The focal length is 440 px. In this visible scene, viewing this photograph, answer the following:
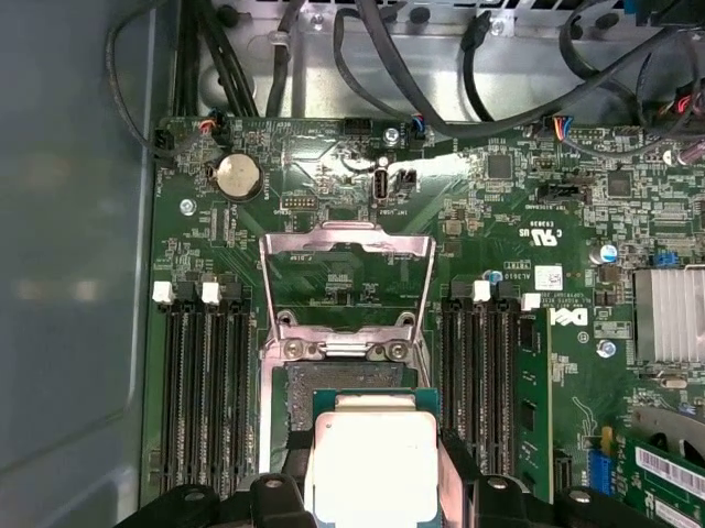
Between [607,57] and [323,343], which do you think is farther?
[607,57]

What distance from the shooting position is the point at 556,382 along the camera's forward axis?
0.200 m

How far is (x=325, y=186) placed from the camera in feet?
0.672

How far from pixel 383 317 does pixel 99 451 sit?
12.6cm

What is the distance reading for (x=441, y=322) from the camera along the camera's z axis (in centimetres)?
19.9

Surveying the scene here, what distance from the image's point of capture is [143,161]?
197 mm

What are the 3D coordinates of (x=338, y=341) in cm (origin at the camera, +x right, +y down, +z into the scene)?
(-0.5, 3.2, 19.1)

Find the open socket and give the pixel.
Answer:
[351, 380]

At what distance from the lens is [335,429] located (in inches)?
5.90

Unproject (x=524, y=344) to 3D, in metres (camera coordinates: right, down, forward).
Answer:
(0.075, 0.033, 0.187)

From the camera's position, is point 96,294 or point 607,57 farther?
point 607,57

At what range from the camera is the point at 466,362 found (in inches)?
7.72

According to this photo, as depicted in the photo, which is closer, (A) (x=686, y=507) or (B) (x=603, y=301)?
(A) (x=686, y=507)

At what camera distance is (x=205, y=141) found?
0.673 ft

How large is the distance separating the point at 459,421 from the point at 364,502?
0.065m

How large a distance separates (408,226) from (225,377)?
0.108 meters

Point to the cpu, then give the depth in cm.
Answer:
(370, 458), 14.8 cm

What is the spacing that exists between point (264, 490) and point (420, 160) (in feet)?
0.515

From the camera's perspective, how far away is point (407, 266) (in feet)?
0.664
